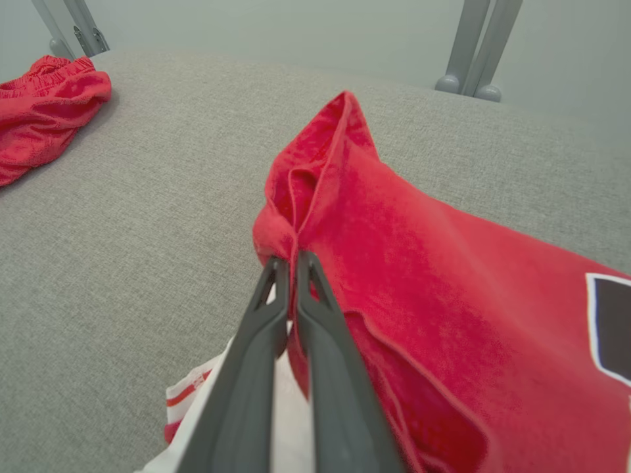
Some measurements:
The spot at (613, 60) sits 472 mm from the camera.
By my estimate, the spot at (229, 287) is 193 mm from the camera.
The spot at (6, 37) is at a depth of 706 mm.
Comparing the spot at (106, 266) and the spot at (483, 108), the smaller distance from the camera belongs to the spot at (106, 266).
Looking through the camera, the spot at (542, 94) is about 544 mm away.
Along the camera's viewing axis, the spot at (143, 213) is 231 mm out.
